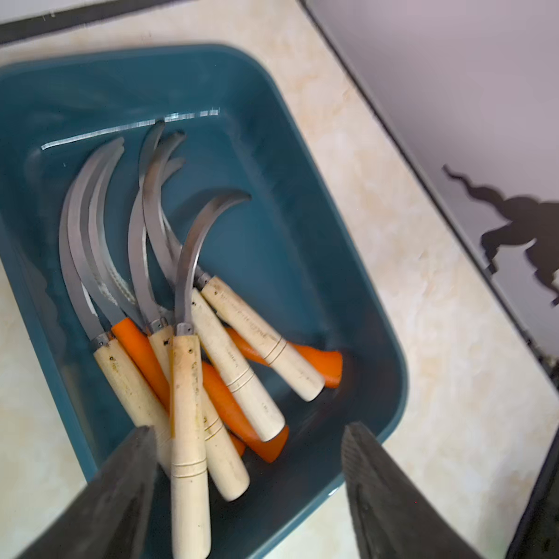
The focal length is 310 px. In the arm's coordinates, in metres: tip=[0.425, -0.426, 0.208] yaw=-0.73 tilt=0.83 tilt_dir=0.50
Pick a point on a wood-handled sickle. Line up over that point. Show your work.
Wood-handled sickle: at (191, 525)
Where the gripper would land: (183, 405)
Gap right in the image ≈ 0.007 m
Gap up in the image ≈ -0.061 m
Image right, in the arm's axes = (cos(yaw), sin(yaw)) = (cos(-0.73), sin(-0.73)) = (0.745, -0.667)
Image up, in the arm's axes = (-sin(yaw), cos(yaw)) = (0.667, 0.745)
Move = gap right * image right + gap up * image up = 0.007 * (0.745, -0.667) + (-0.061) * (0.667, 0.745) = (-0.035, -0.050) m
Target = tip + move = (0.425, -0.426) + (-0.035, -0.050) = (0.390, -0.476) m
Length of the move = sqrt((-0.035)^2 + (-0.050)^2) = 0.061 m
Lined up to begin with (within 0.02 m)? 0.061 >= 0.02, so no
